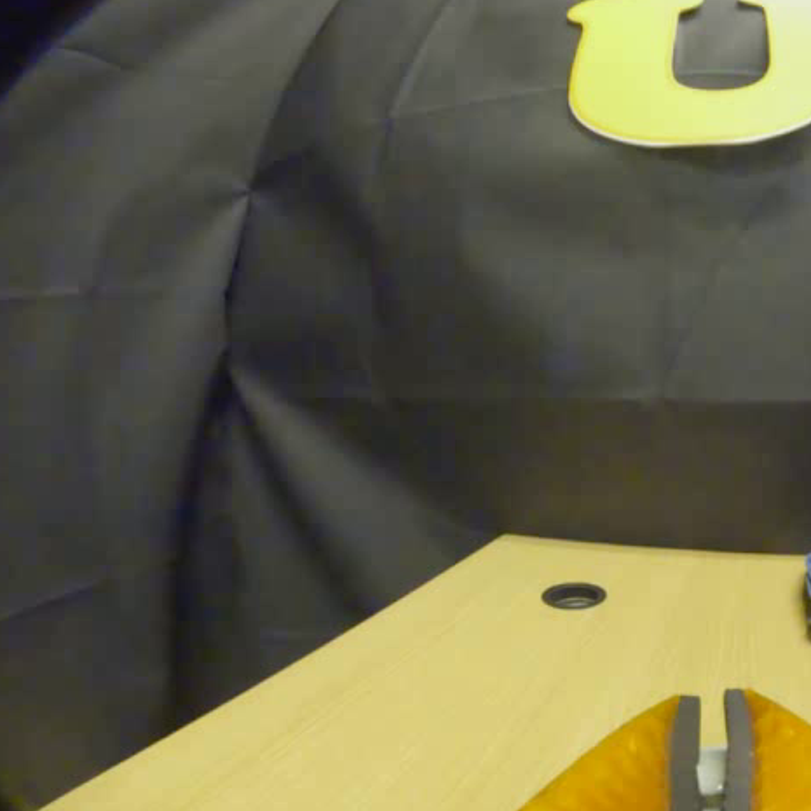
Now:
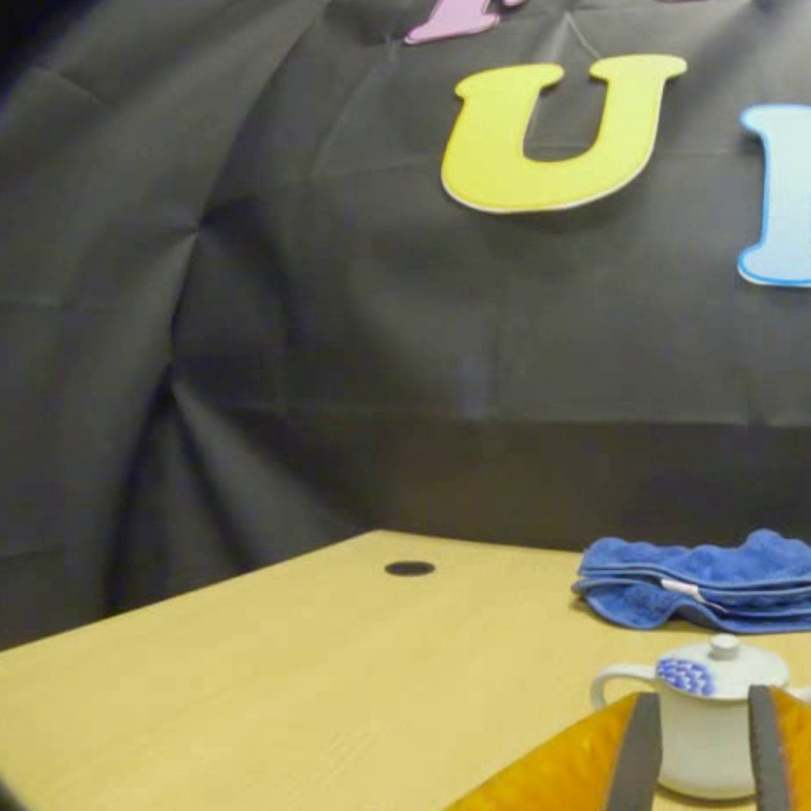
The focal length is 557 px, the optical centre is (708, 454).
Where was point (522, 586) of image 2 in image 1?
[729, 615]
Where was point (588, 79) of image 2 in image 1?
[736, 5]
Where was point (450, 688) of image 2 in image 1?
hidden
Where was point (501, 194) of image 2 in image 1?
[656, 126]
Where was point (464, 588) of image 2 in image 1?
[659, 623]
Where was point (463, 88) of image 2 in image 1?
[576, 13]
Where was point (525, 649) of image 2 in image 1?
[800, 713]
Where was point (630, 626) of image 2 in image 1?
out of view
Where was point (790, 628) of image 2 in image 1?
out of view
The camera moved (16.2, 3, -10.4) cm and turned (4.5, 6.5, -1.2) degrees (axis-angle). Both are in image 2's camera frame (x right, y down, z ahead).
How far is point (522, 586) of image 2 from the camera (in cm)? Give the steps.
In image 1: (729, 615)
Lens distortion: too large to triangulate
Depth ≈ 55.2 cm
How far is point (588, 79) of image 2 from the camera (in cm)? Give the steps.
In image 1: (736, 5)
Lens distortion: too large to triangulate
Depth ≈ 63.0 cm
